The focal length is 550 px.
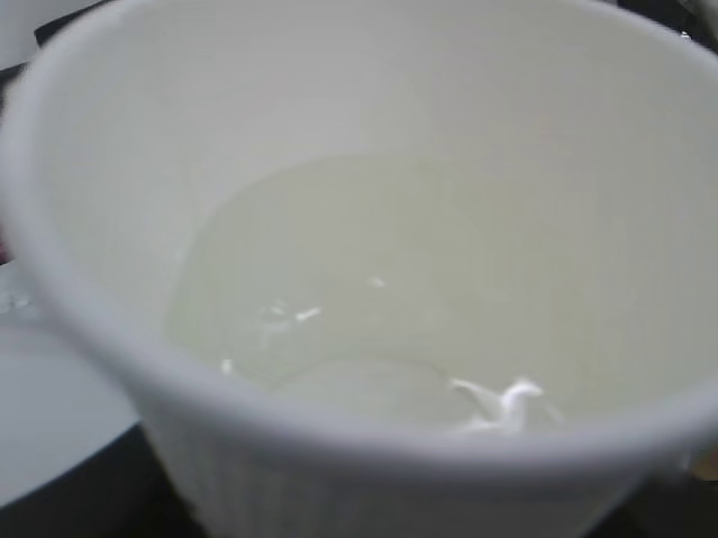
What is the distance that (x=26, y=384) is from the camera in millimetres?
267

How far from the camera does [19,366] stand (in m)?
0.274

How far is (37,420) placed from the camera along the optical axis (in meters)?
0.253

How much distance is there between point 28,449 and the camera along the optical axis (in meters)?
0.243

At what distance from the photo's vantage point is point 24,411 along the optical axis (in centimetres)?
25.6

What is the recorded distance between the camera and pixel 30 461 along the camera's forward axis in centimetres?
23.9
